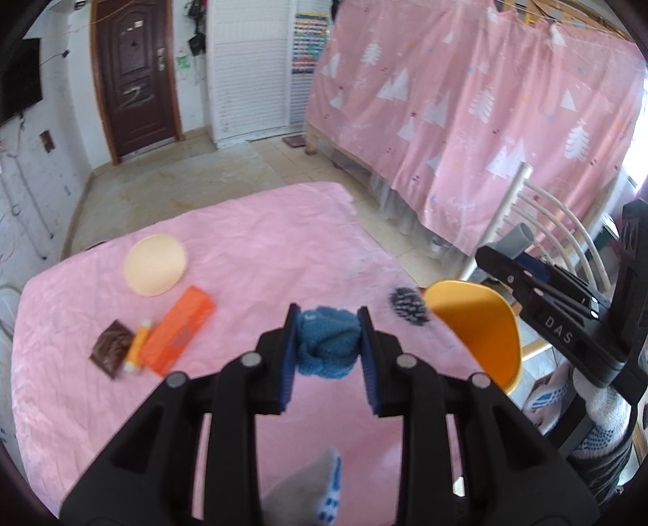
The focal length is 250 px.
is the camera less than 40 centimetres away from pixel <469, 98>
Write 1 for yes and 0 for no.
0
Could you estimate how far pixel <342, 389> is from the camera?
18.0 centimetres
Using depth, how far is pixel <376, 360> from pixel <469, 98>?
128.7 centimetres
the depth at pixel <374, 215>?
155.2 centimetres
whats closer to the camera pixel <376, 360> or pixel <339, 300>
pixel <376, 360>
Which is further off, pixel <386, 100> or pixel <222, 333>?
pixel <386, 100>
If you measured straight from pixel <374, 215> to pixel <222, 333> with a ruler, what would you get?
144.1 centimetres
